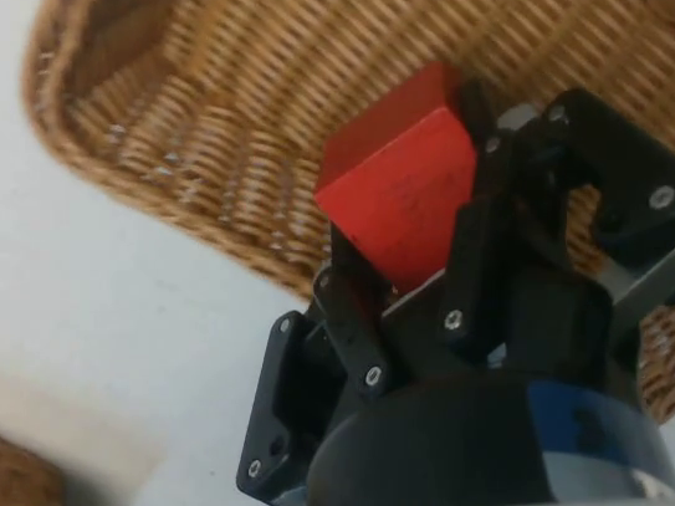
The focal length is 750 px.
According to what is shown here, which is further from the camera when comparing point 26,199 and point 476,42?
point 26,199

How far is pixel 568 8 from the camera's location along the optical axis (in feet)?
0.922

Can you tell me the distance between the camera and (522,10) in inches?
11.11

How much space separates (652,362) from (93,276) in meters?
0.277

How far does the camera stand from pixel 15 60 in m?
0.327

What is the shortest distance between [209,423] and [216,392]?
0.099ft

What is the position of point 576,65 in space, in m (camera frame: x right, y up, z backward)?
(0.091, 0.071, -0.292)

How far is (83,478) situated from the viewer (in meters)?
0.512

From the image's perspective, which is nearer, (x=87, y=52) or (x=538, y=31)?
(x=87, y=52)

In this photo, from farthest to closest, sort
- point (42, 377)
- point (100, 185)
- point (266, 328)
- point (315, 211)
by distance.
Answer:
1. point (42, 377)
2. point (266, 328)
3. point (315, 211)
4. point (100, 185)

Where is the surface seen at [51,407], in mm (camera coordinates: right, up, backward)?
(-177, -96, -468)

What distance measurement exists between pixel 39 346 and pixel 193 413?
0.098 meters

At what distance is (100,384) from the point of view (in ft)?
1.482

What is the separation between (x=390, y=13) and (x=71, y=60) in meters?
0.115

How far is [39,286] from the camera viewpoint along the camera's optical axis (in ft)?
1.333

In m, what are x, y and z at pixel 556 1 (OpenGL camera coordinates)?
(0.079, 0.091, -0.280)

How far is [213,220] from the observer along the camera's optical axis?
290 millimetres

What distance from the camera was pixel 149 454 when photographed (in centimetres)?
49.0

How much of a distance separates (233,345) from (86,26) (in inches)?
8.46

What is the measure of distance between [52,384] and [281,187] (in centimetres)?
23.1

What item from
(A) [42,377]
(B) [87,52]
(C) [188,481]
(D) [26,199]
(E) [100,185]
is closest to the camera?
(B) [87,52]

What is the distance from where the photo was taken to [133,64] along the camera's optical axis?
0.948 feet
